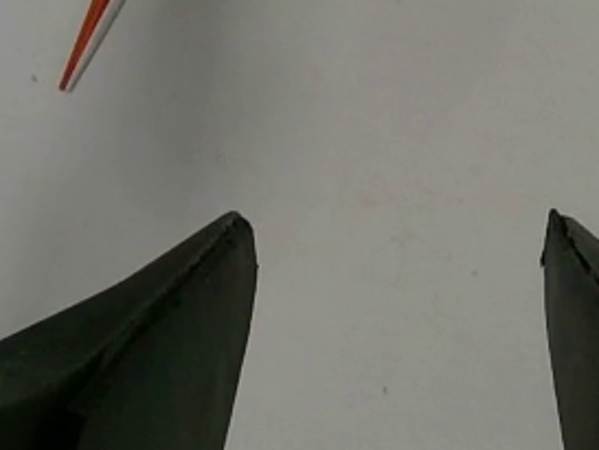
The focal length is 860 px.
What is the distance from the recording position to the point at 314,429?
399mm

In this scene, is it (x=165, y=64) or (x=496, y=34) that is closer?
(x=496, y=34)

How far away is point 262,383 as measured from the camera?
1.393 feet

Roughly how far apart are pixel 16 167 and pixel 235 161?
0.787 ft

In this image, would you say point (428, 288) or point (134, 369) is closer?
point (134, 369)

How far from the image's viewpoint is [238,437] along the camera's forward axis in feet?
1.454

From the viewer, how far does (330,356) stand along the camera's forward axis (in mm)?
386

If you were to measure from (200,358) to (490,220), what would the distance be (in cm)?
20.8

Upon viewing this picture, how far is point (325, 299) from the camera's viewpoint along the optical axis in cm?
38.4

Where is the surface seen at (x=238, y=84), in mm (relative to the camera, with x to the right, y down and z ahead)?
(-29, -67, 415)

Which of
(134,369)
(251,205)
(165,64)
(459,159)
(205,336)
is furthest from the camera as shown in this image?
(165,64)

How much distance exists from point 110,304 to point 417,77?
242 mm

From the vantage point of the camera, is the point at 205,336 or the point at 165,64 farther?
the point at 165,64

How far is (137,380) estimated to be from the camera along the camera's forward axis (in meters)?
0.097

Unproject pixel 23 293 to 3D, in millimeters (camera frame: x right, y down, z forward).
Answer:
(-182, 44, 615)

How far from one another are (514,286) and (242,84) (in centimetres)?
17.3

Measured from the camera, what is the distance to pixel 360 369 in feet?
1.220

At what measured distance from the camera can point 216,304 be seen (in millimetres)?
128

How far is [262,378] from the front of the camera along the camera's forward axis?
1.392 ft

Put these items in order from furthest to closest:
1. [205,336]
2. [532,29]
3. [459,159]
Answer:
[459,159], [532,29], [205,336]

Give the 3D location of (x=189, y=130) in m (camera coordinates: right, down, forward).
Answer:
(-0.055, -0.049, 0.449)

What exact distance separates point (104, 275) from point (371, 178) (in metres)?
0.230

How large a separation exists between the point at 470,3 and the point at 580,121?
0.209 ft
